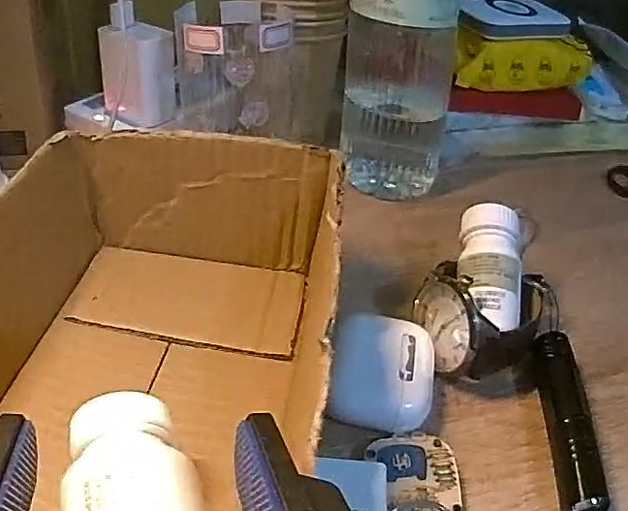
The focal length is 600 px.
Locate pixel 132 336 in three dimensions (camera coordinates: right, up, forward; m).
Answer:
(-0.076, -0.034, 0.241)

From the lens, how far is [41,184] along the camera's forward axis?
0.228 metres

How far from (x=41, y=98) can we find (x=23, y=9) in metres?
0.059

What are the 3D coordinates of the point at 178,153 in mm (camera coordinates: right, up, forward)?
(-58, 45, 256)

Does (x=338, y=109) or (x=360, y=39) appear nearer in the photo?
(x=360, y=39)

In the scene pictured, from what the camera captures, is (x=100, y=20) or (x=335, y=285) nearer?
(x=335, y=285)

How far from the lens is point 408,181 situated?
35.6 cm

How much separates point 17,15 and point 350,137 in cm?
20.4

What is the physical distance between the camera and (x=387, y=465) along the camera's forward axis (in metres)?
0.208

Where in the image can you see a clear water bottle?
(401, 26)

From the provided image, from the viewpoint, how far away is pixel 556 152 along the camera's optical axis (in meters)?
0.439

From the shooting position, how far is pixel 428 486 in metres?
0.204

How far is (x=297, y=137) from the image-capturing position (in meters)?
0.355

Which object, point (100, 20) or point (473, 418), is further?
point (100, 20)

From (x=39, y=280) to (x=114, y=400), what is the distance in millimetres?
91

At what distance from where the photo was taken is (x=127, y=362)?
0.231 m

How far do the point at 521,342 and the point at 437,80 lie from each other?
0.150 m

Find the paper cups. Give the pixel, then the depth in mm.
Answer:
(290, 46), 301 mm

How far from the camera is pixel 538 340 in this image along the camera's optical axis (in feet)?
0.840
